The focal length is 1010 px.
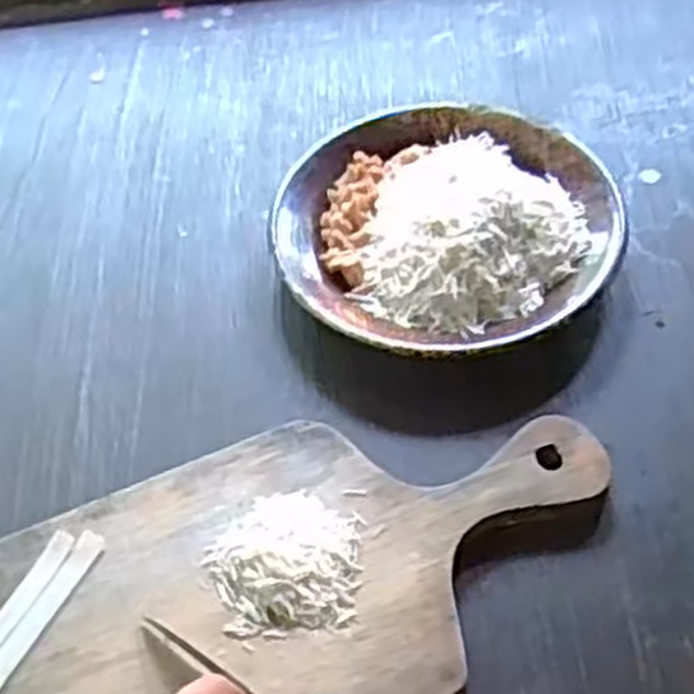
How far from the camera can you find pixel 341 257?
0.564 metres

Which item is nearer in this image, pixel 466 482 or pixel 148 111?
pixel 466 482

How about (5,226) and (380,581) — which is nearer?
(380,581)

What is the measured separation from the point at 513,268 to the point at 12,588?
0.295 m

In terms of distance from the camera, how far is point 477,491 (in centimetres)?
47.0

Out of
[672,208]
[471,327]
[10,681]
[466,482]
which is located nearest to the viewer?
[10,681]

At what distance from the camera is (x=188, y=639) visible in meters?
0.430

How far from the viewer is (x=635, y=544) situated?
462 mm

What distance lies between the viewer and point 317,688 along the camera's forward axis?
0.412m

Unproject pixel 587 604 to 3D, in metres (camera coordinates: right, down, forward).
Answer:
(0.107, 0.115, 0.444)

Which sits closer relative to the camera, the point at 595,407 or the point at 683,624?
the point at 683,624

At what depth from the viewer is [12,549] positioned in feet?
1.503

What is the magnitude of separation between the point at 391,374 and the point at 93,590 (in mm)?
180

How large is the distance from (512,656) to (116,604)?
176mm

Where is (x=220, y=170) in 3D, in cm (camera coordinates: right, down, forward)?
(-7.9, -10.9, 64.3)

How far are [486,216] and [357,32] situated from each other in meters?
0.251

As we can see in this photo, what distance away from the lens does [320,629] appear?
0.430 m

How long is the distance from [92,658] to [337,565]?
0.114 meters

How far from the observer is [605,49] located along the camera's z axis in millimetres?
699

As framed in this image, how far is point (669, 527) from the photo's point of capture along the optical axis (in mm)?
467

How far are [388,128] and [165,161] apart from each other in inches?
5.70

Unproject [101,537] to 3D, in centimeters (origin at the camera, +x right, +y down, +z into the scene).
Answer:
(-11.4, 8.8, 46.1)

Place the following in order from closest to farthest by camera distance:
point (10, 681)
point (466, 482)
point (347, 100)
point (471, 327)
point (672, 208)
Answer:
point (10, 681), point (466, 482), point (471, 327), point (672, 208), point (347, 100)
